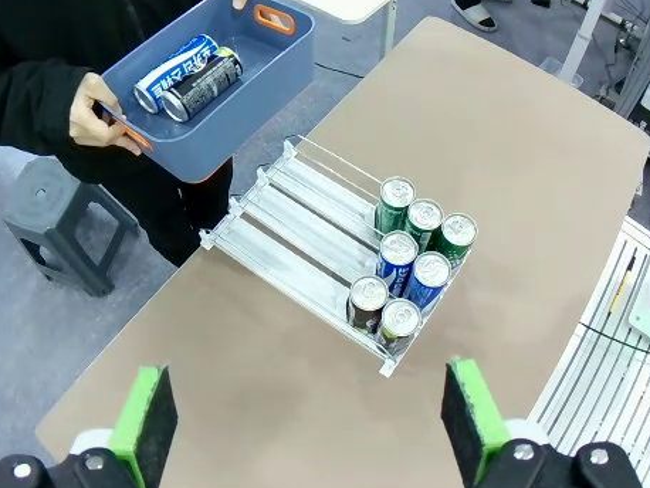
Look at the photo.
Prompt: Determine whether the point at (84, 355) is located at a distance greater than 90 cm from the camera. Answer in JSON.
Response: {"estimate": true}

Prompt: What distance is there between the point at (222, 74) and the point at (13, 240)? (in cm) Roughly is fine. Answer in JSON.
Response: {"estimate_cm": 166}

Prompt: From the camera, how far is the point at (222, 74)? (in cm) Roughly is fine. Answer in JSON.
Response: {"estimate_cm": 67}

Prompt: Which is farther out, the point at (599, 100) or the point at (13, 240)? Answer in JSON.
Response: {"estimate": "point at (599, 100)"}

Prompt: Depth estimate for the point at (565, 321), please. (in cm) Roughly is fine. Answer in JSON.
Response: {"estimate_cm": 78}

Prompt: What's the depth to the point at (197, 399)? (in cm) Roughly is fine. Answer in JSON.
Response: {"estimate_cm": 74}

